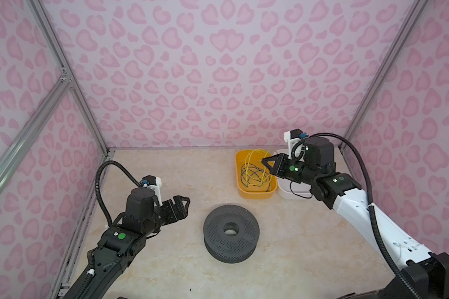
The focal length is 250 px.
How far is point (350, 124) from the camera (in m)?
1.157
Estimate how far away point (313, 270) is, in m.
0.857
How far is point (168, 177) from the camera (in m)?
1.127
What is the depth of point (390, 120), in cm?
95.9
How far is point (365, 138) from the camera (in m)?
1.109
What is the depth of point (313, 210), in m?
1.013
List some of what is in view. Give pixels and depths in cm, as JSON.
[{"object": "dark grey cable spool", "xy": [236, 249], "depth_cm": 83.7}]
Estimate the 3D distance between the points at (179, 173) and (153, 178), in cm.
42.7
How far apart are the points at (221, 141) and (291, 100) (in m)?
0.375
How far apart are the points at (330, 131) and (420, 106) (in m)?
0.399
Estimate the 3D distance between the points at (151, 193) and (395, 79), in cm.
96.7
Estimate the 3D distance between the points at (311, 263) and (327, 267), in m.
0.053
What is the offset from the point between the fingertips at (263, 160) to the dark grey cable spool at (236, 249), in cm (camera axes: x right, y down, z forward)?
-8.2, 29.7, 4.0
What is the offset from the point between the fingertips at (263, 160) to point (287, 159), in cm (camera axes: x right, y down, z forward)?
5.0, 0.2, -9.1
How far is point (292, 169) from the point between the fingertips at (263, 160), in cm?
13.1
